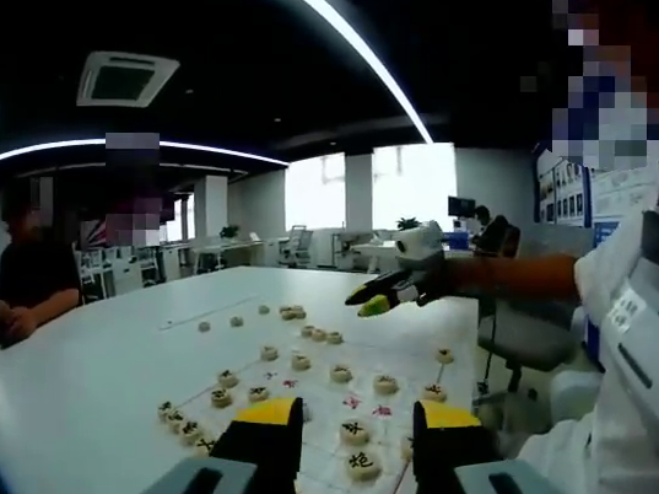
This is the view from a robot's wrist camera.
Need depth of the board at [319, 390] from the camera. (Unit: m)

Depth: 0.271 m.

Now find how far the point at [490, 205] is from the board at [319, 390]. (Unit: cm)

463.7 cm or so.

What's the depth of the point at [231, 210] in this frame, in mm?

7012 mm from the camera.

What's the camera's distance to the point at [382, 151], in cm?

The depth is 488.3 cm.

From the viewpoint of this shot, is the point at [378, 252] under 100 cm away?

no

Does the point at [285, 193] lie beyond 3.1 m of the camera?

yes

